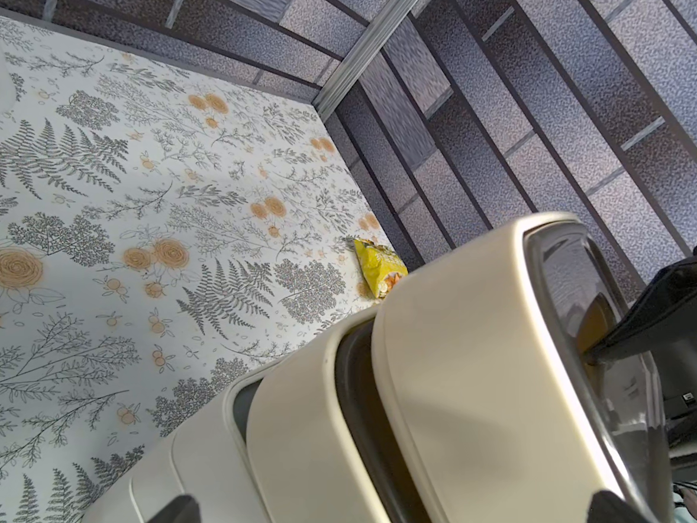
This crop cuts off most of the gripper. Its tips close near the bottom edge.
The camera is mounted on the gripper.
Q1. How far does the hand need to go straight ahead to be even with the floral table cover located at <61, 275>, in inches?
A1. About 11.4 in.

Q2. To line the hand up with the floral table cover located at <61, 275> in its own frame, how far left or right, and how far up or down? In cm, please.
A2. You'd move 31.9 cm to the left and 8.1 cm down.

